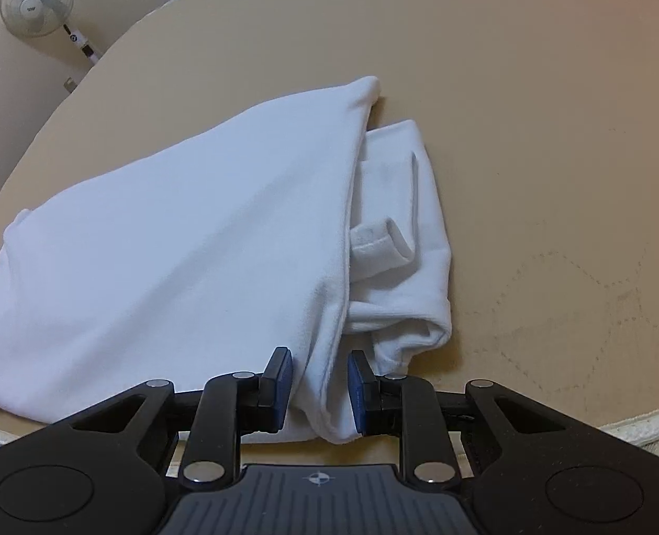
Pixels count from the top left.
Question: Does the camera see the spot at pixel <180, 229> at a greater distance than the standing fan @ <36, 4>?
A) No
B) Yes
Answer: A)

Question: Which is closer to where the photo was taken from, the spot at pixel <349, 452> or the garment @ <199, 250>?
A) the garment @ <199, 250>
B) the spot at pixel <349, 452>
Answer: B)

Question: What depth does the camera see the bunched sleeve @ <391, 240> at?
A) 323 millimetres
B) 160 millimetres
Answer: B)

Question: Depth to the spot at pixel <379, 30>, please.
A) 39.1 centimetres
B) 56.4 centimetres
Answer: A)

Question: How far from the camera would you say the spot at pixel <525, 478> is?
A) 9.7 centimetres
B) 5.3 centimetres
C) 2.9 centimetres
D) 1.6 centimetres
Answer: B)

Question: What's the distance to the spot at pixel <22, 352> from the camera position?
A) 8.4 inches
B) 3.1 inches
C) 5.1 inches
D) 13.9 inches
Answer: A)

